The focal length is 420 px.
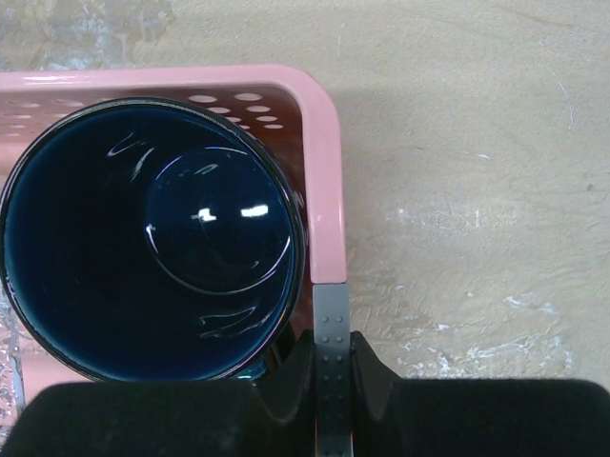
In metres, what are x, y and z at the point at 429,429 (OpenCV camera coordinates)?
(0.011, 0.018, 0.036)

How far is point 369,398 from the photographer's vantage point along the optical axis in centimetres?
7.7

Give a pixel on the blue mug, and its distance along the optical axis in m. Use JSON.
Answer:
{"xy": [149, 238], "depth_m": 0.193}

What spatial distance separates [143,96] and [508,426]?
13.8 cm

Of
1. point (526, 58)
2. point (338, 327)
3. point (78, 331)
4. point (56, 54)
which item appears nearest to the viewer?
point (338, 327)

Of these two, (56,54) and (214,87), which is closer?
(214,87)

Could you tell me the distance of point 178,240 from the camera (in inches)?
7.68

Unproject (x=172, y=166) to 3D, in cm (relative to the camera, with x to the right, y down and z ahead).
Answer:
(-5.8, -2.7, 18.8)

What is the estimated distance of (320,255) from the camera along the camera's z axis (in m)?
0.119

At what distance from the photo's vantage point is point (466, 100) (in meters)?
0.194

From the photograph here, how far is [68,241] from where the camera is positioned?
5.96 inches

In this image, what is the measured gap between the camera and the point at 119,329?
15.2 centimetres

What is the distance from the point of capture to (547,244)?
196 mm

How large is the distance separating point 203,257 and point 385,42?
133mm

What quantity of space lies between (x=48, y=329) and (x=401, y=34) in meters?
0.186

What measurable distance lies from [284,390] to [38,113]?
0.146 meters

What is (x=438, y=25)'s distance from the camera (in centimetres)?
19.2

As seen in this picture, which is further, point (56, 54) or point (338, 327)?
point (56, 54)
